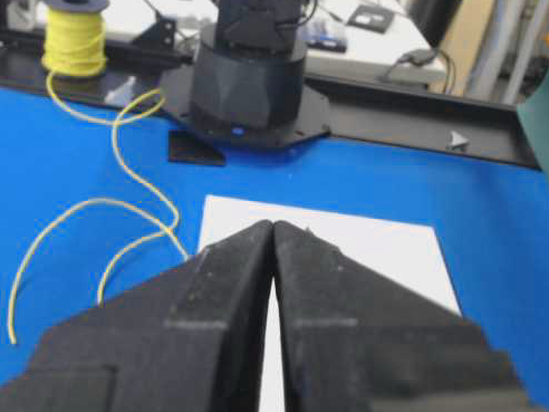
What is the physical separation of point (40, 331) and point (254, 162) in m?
0.327

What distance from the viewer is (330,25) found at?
1.233 meters

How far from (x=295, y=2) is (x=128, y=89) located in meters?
0.270

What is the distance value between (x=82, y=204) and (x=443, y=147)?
0.458 m

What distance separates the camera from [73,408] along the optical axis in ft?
0.230

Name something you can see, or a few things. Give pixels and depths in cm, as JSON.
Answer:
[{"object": "yellow spool", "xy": [76, 32], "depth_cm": 85.3}]

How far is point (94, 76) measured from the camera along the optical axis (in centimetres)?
88.9

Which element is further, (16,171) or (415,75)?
(415,75)

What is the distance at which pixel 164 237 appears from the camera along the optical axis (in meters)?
0.626

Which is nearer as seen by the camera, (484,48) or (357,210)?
(357,210)

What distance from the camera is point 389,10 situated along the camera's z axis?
1374 mm

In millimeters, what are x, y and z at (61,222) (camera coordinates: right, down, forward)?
(-181, 14, 619)

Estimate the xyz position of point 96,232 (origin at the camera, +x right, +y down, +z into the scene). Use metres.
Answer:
(-0.151, 0.023, 0.615)

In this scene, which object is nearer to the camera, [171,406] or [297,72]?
[171,406]

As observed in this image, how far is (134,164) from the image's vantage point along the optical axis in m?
0.724

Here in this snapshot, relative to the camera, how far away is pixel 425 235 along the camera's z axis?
0.704 meters

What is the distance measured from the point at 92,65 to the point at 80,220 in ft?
1.060

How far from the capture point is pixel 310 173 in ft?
2.537
